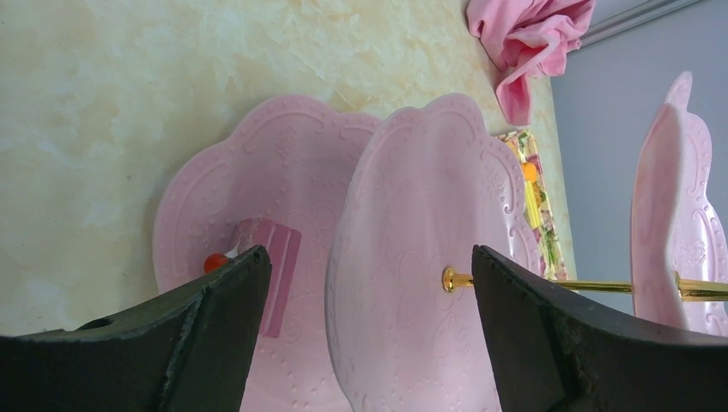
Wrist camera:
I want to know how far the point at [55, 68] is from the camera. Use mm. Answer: about 182 millimeters
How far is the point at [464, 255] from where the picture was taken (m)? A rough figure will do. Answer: about 0.22 meters
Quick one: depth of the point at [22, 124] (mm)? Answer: about 171 millimeters
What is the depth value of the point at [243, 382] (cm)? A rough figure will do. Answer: about 12 centimeters
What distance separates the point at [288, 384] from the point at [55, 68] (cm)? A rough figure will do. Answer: about 22 centimeters
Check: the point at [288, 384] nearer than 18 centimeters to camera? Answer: nope
